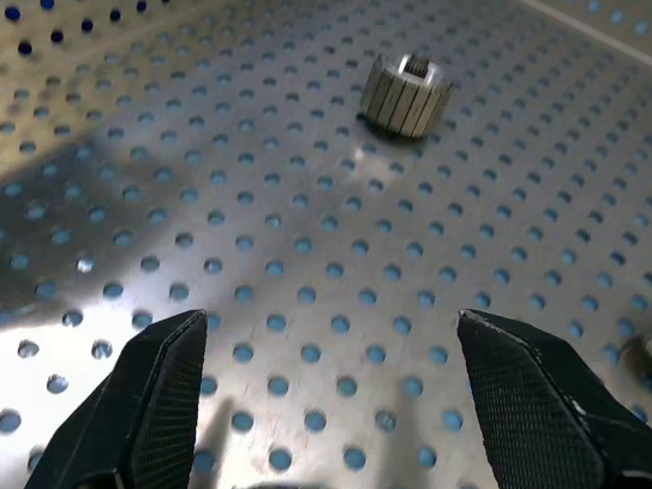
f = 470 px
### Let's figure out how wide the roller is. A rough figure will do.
~35 mm.

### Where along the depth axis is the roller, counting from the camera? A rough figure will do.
~196 mm.

